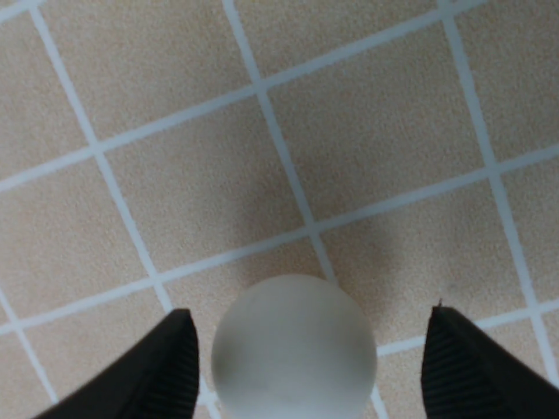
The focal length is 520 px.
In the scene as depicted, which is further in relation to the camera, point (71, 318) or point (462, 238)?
point (71, 318)

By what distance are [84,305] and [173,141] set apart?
5.7 cm

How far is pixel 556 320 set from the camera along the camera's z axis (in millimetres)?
136

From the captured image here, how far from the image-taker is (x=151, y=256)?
0.150 metres

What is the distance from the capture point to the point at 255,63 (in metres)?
0.133

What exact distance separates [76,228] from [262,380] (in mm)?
75

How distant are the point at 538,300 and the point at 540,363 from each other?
1.8cm

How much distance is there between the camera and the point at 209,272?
0.148m

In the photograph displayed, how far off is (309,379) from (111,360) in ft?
0.252

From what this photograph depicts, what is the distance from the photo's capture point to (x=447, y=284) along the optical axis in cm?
13.8

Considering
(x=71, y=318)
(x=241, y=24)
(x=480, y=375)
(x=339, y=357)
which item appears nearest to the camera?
(x=480, y=375)

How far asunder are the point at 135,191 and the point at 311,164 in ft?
0.161

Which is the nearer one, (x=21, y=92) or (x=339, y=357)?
(x=339, y=357)

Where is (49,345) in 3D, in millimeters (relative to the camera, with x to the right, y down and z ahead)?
(-69, 41, 162)

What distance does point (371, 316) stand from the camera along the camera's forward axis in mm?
144

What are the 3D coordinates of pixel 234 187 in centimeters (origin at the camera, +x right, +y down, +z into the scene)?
(-1.2, -0.6, 14.1)

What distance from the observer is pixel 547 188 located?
12.9cm

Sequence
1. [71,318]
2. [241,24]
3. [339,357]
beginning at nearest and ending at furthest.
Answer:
[339,357], [241,24], [71,318]

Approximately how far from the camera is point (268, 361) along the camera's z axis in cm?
10.9

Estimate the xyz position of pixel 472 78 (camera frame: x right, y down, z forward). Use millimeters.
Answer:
(47, -32, 126)

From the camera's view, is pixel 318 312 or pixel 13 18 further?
pixel 13 18

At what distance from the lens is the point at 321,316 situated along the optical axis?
114 mm

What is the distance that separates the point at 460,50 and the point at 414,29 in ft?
0.040
